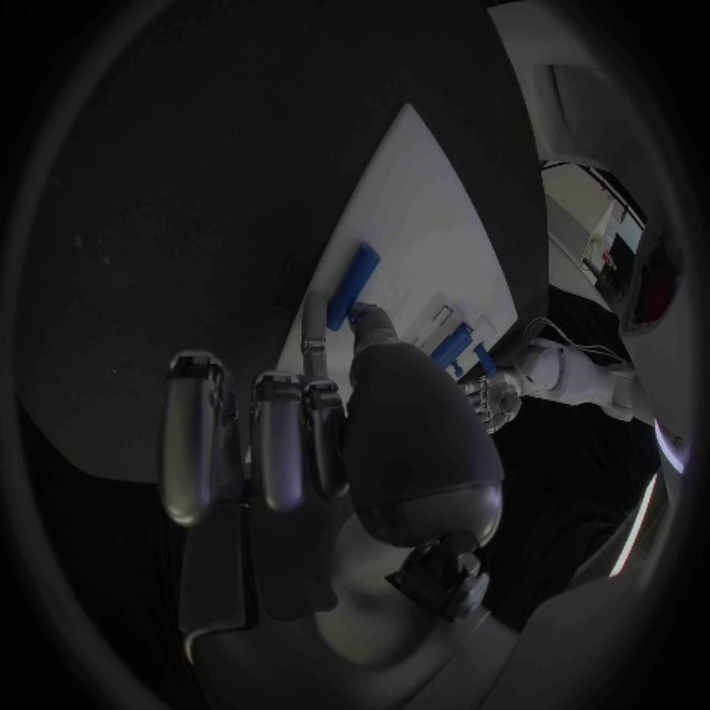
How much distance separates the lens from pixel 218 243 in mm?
85

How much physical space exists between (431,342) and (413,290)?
0.245ft

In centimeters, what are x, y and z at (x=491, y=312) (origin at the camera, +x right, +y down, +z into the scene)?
(19.3, -4.6, 22.9)

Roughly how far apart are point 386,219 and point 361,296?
0.047m

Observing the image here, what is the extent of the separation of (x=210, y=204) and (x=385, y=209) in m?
0.091

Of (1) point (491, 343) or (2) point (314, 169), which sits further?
(1) point (491, 343)

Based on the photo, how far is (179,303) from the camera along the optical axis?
0.313ft

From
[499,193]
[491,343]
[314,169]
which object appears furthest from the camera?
[491,343]

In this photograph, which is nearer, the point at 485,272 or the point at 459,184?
the point at 459,184

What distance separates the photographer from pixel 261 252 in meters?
0.098

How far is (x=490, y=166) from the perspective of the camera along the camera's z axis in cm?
9.3

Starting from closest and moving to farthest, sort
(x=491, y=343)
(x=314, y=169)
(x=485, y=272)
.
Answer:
(x=314, y=169), (x=485, y=272), (x=491, y=343)

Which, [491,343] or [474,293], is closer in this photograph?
[474,293]

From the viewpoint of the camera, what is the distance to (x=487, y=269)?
167 millimetres

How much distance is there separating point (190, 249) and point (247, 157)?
0.049m

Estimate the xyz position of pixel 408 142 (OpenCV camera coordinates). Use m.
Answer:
(0.030, -0.086, 0.077)

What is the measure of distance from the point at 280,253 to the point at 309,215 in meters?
0.024

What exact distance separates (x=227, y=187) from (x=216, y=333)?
0.079 m

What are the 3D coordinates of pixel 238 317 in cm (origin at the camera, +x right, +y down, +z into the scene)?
(-7.3, -2.0, 11.9)

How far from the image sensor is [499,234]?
0.459 feet

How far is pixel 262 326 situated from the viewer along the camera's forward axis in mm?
130

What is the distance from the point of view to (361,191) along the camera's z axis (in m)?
0.091

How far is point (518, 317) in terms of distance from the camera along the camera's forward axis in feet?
0.984
